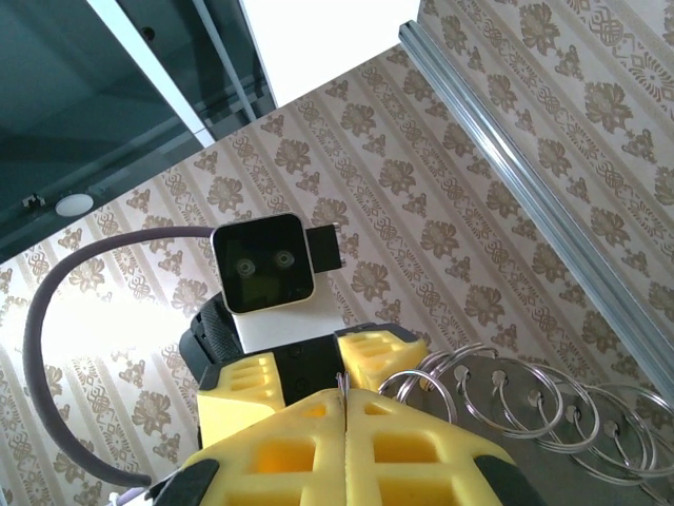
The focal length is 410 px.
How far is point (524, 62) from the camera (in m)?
0.591
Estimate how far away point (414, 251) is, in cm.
71.8
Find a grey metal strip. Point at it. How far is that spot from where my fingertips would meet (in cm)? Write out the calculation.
Where the fingertips would meet: at (345, 409), depth ≈ 9.3 cm
Grey metal strip: at (645, 339), depth ≈ 64.5 cm
Forward = object depth - fingertip depth = 64.5 - 9.3 = 55.2 cm
Right of the fingertips ≈ 48.3 cm
Down from the fingertips ≈ 10.3 cm
Distance = √(forward² + right² + down²) = √(55.2² + 48.3² + 10.3²) = 74.1 cm
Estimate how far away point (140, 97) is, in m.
3.009
